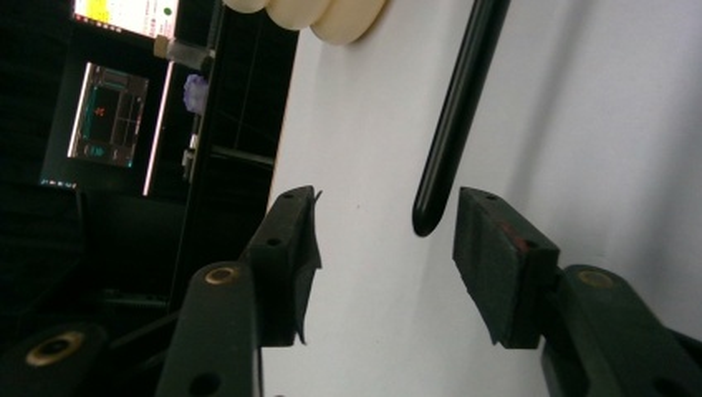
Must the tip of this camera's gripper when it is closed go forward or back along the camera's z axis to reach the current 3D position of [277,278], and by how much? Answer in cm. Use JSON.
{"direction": "back", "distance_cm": 3.9}

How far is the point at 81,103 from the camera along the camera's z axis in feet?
4.288

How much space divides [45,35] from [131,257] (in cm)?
97.5

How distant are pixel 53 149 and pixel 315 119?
1.414m

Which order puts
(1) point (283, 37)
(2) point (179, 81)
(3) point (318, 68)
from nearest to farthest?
(3) point (318, 68)
(2) point (179, 81)
(1) point (283, 37)

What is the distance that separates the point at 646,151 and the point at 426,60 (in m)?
0.114

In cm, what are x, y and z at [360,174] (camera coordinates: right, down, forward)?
(0.5, -1.6, 22.7)

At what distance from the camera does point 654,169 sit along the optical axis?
86mm

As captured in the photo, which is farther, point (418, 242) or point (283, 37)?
point (283, 37)

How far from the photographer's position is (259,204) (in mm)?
1656

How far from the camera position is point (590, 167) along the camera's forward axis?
10.0cm

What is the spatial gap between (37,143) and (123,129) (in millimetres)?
455

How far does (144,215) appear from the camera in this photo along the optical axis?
1.454 metres

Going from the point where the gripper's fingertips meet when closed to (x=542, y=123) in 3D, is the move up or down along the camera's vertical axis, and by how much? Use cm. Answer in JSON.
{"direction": "up", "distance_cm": 3.2}

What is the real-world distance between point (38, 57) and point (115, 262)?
90.2 cm

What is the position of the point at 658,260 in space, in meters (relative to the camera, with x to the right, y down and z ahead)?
(0.071, 0.014, 0.083)

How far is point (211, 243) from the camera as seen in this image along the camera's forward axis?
5.354ft

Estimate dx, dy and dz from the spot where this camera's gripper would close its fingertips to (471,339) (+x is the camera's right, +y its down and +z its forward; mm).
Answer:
(33, 43, 14)

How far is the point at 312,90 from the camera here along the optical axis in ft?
1.124

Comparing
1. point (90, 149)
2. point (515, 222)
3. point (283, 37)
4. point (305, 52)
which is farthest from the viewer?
point (283, 37)

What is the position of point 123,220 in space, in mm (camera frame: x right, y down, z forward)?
(-927, 88, 1450)

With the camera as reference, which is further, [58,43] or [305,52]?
[58,43]

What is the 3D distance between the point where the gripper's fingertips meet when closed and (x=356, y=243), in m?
0.105

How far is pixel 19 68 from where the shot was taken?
144.7 centimetres

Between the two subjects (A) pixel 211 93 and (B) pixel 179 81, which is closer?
(A) pixel 211 93

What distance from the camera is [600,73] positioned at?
0.332ft

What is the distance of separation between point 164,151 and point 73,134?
302 mm
